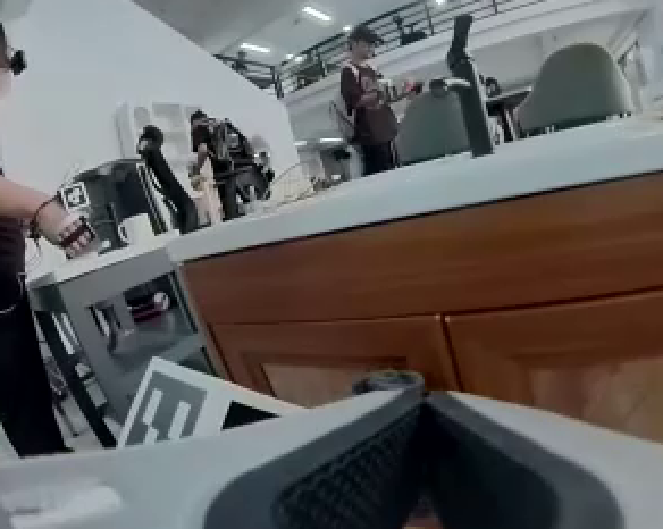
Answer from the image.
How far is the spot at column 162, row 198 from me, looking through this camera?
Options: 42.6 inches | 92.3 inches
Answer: 92.3 inches
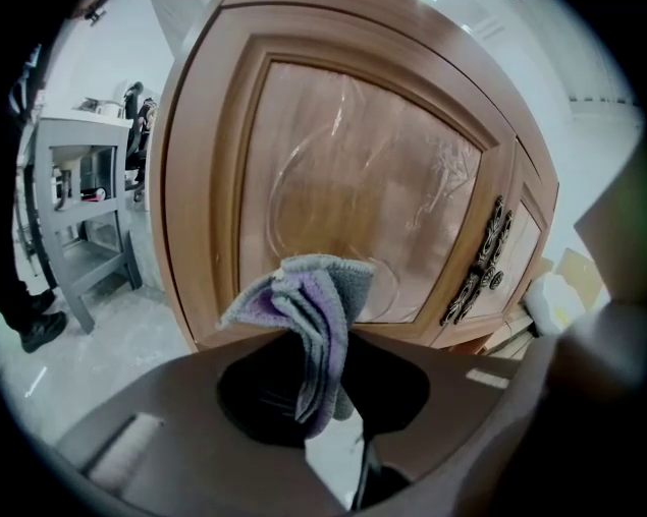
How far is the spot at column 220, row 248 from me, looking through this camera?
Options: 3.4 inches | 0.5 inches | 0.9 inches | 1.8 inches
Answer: 3.4 inches
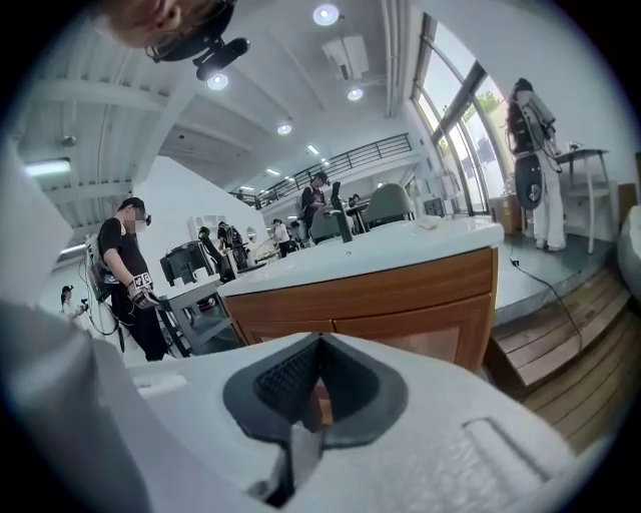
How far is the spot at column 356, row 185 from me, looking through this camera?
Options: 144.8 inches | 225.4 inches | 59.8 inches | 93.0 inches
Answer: 225.4 inches
